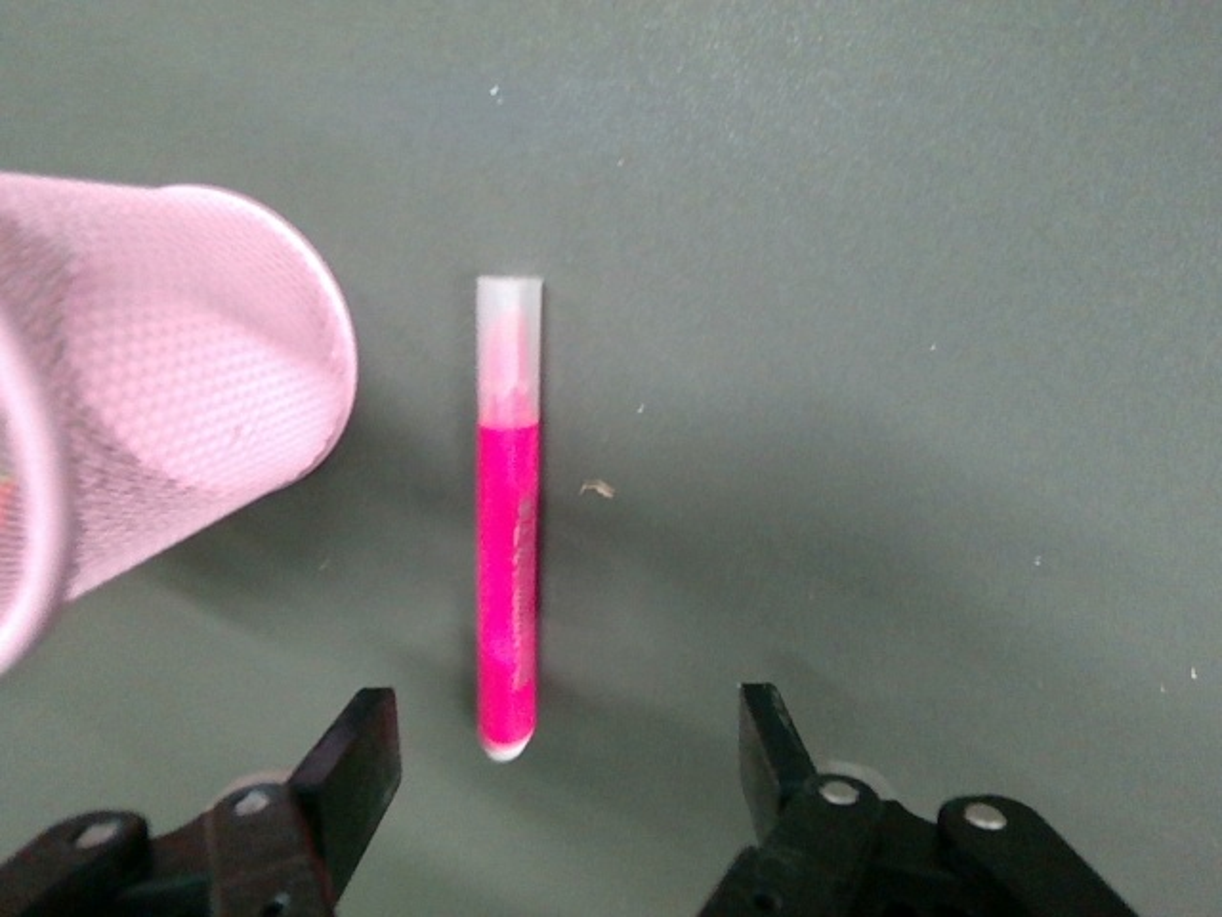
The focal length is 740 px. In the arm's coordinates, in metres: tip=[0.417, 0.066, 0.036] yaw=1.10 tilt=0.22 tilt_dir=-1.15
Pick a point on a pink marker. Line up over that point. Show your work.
Pink marker: at (506, 300)
Spot straight below the gripper: (600, 654)
Error right in the image ≈ -0.018 m
Error up in the image ≈ 0.095 m
Image right, in the arm's axes = (cos(yaw), sin(yaw)) = (cos(1.10), sin(1.10)) = (0.454, 0.891)
Image up, in the arm's axes = (-sin(yaw), cos(yaw)) = (-0.891, 0.454)
Move = error right × image right + error up × image up = -0.018 × (0.454, 0.891) + 0.095 × (-0.891, 0.454) = (-0.093, 0.027) m
Target = tip + move = (0.417, 0.066) + (-0.093, 0.027) = (0.324, 0.093) m
Distance to move = √((-0.093)² + 0.027²) = 0.097 m
Lined up before moving (within 0.02 m)? 0.097 ≥ 0.02, so no
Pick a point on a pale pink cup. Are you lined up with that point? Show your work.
Pale pink cup: at (180, 348)
Spot straight below the gripper: (600, 654)
Error right in the image ≈ -0.069 m
Error up in the image ≈ 0.089 m
Image right, in the arm's axes = (cos(yaw), sin(yaw)) = (cos(1.10), sin(1.10)) = (0.454, 0.891)
Image up, in the arm's axes = (-sin(yaw), cos(yaw)) = (-0.891, 0.454)
Move = error right × image right + error up × image up = -0.069 × (0.454, 0.891) + 0.089 × (-0.891, 0.454) = (-0.111, -0.021) m
Target = tip + move = (0.417, 0.066) + (-0.111, -0.021) = (0.306, 0.045) m
Distance to move = √((-0.111)² + (-0.021)²) = 0.113 m
Lined up (within 0.02 m)? 0.113 ≥ 0.02, so no
